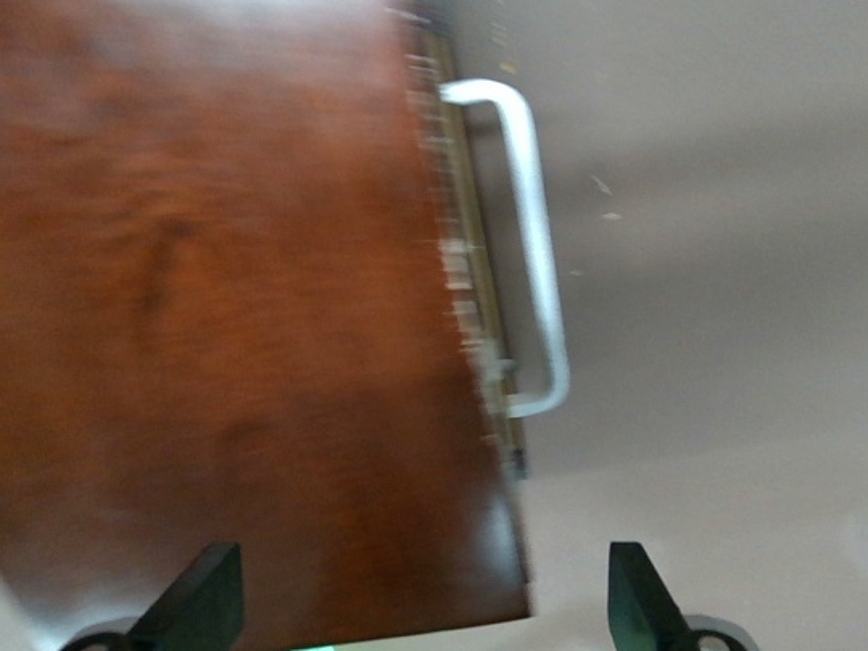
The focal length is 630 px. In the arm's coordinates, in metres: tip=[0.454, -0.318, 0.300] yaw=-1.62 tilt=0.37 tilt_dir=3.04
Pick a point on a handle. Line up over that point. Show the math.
Handle: pixel (545, 294)
Where the gripper would land: (443, 365)
Error right in the picture ≈ 0.064 m
Error up in the picture ≈ -0.060 m (as if seen from straight overhead; perspective puts the point's pixel above the landing spot)
Picture right, in the arm's axes = (cos(yaw), sin(yaw)) = (cos(-1.62), sin(-1.62)) = (-0.049, -0.999)
Picture up, in the arm's axes = (-sin(yaw), cos(yaw)) = (0.999, -0.049)
Move = error right × picture right + error up × picture up = 0.064 × (-0.049, -0.999) + (-0.060) × (0.999, -0.049) = (-0.063, -0.061) m
Goal = tip + move = (0.454, -0.318) + (-0.063, -0.061) = (0.391, -0.379) m
Length of the move = √((-0.063)² + (-0.061)²) = 0.088 m
Lined up to begin with (within 0.02 m)? 0.088 ≥ 0.02, so no
